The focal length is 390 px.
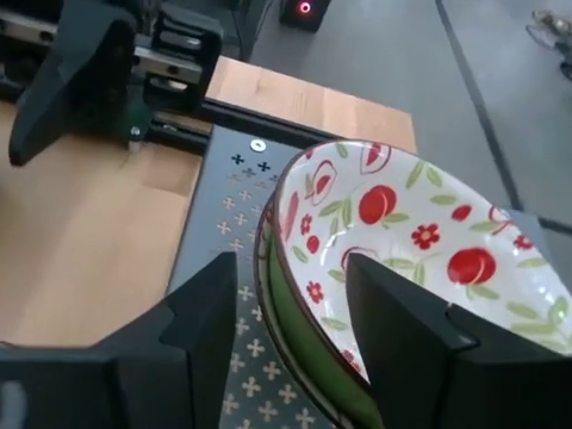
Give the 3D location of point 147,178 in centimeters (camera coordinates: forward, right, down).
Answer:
(38.0, -14.1, -3.7)

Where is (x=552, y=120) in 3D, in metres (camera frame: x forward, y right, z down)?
(2.533, 1.648, -0.582)

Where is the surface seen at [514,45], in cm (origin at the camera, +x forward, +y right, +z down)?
(309.2, 173.8, -129.3)

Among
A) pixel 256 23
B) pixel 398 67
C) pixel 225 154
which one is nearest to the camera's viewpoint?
pixel 225 154

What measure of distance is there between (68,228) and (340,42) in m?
2.33

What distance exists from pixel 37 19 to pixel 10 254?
200mm

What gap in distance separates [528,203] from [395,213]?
208.4 cm

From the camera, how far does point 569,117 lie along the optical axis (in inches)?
103.74

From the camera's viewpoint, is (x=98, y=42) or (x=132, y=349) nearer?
(x=132, y=349)

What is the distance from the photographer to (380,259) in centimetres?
19.2

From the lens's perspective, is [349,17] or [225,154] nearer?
[225,154]

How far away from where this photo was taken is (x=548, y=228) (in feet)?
6.17

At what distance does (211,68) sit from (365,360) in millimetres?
170

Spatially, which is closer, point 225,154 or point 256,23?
point 225,154

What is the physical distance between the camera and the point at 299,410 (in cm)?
15.8

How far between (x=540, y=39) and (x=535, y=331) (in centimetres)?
404.3

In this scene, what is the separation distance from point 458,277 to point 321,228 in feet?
0.21

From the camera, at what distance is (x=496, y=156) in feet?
6.94

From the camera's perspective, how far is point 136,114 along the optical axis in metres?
0.39

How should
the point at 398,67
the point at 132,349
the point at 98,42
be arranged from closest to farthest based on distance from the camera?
the point at 132,349 → the point at 98,42 → the point at 398,67

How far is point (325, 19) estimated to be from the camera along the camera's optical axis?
2454 mm

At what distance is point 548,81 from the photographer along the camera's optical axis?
2880 millimetres

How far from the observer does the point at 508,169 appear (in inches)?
81.55
